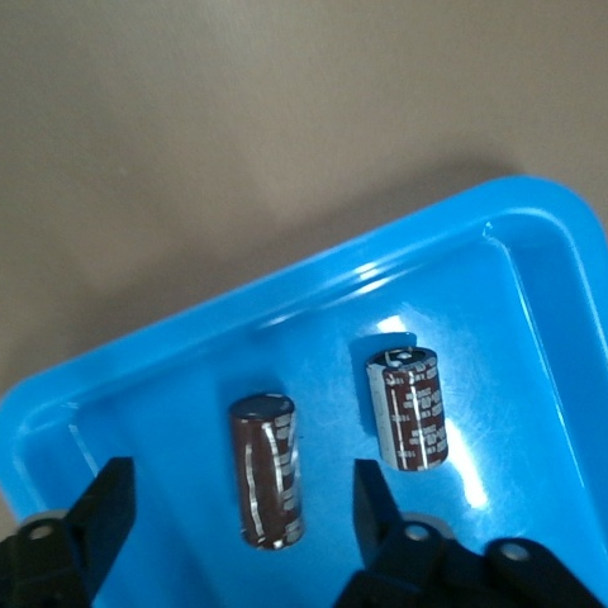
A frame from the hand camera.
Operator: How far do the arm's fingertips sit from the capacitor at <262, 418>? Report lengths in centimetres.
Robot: 3.8 cm.
